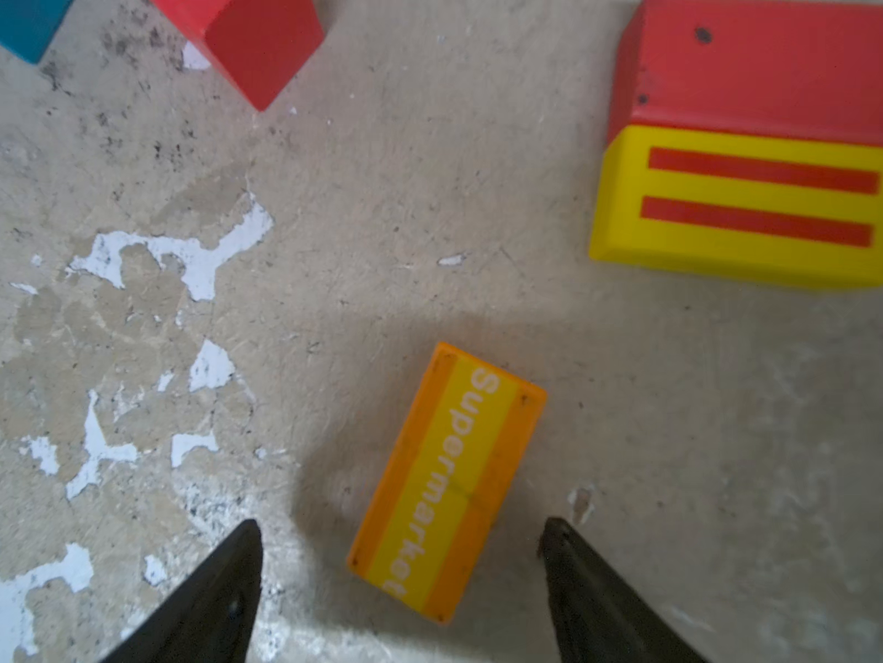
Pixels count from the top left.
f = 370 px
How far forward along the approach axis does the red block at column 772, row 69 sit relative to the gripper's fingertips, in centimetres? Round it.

Approx. 4 cm

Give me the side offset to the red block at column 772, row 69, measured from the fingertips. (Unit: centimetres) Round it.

Right 8 cm

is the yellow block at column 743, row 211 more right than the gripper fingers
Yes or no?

Yes

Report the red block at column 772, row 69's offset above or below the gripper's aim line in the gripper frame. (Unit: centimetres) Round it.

Up 10 cm

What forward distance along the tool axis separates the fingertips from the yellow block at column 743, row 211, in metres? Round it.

Approx. 0.02 m

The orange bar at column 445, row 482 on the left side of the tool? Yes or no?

No

